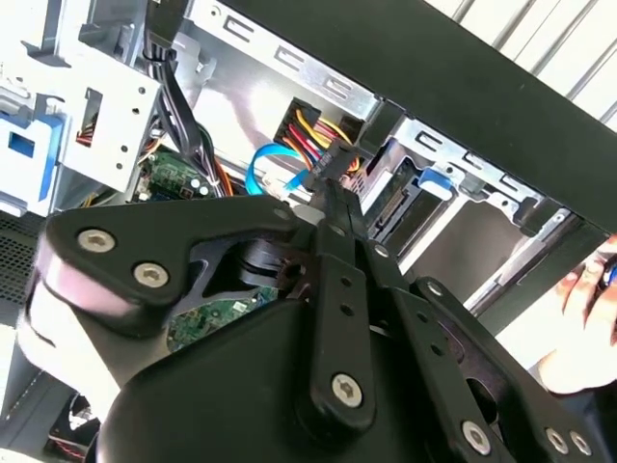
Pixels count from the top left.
Question: The spot at 379,175 closer than 10cm to the lens? Answer in JSON.
Answer: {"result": false}

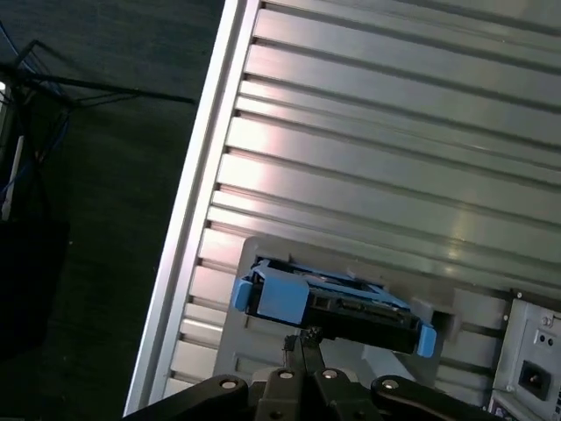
Question: The spot at 208,256 closer than 20cm to the lens? Answer in JSON.
Answer: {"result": false}

